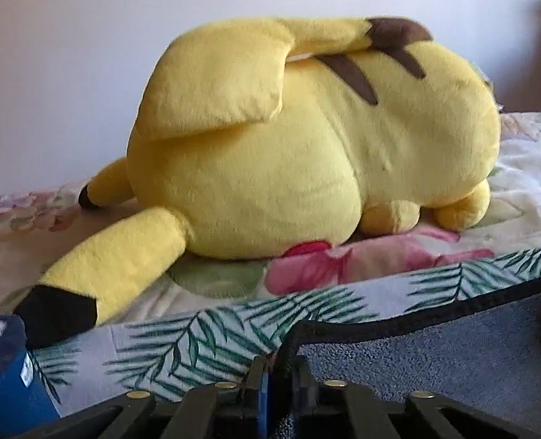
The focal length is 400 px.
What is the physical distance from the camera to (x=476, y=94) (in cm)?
34.2

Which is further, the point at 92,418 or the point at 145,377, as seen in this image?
the point at 145,377

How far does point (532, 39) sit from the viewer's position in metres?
1.24

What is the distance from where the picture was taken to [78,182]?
0.62 meters

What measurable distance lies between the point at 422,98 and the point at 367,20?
0.311ft

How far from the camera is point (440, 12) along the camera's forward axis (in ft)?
3.95

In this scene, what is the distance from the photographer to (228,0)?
115.0 cm

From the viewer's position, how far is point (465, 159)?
1.149 feet

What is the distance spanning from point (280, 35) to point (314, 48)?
1.39 inches

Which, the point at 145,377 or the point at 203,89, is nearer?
the point at 145,377

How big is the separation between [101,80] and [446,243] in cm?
123.5

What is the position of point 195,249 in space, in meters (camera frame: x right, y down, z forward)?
(-0.062, 0.024, 0.324)

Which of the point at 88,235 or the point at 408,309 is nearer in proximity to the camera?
the point at 408,309

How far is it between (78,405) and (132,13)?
1271 mm

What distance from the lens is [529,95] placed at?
4.392 feet

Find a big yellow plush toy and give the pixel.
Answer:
(311,138)

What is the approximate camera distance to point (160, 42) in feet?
3.89

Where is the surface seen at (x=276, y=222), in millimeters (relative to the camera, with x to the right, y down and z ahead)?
(5, 3, 324)

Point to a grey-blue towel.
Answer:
(466, 374)
